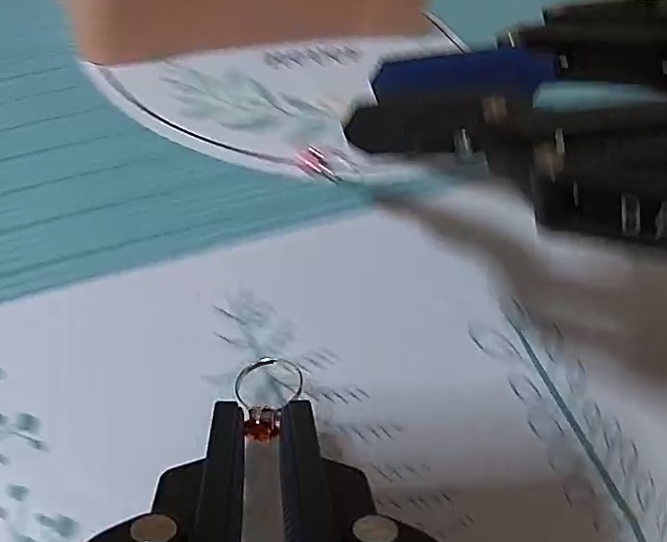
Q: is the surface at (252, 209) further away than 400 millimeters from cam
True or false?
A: false
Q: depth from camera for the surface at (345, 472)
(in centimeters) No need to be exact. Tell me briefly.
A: The surface at (345, 472) is at a depth of 10 centimeters.
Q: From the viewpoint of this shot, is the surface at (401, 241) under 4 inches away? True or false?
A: false
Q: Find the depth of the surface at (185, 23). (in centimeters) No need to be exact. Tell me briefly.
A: From the viewpoint of this photo, the surface at (185, 23) is 22 centimeters away.
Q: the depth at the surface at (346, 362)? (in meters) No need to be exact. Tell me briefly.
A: The distance from the camera to the surface at (346, 362) is 0.16 meters.
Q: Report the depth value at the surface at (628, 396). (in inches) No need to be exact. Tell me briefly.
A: The surface at (628, 396) sits 7 inches from the camera.
